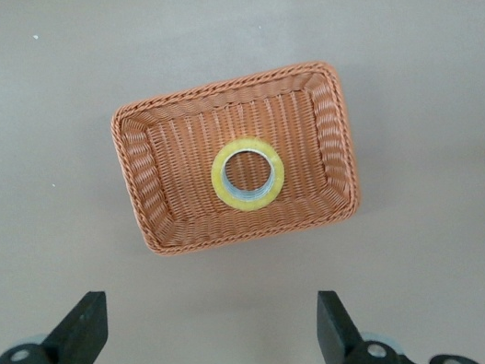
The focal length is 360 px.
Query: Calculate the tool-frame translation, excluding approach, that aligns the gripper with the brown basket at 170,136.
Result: Left: 0.097 m, up: 0.070 m.
